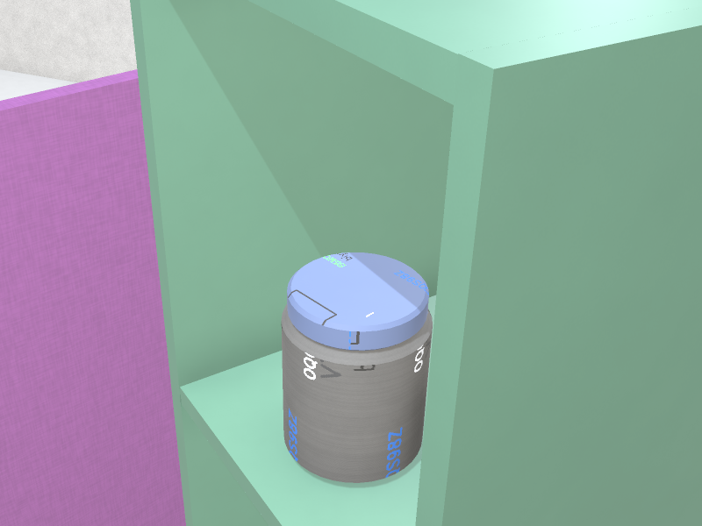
the jar at (355, 366) depth = 42 centimetres
nearest to cam (pixel (668, 283)|pixel (265, 326)) = pixel (668, 283)
the jar at (355, 366)–pixel (265, 326) distance = 14 centimetres
more distant: pixel (230, 486) or pixel (493, 458) = pixel (230, 486)
Euclidean pixel (668, 283)–pixel (541, 502) = 10 centimetres
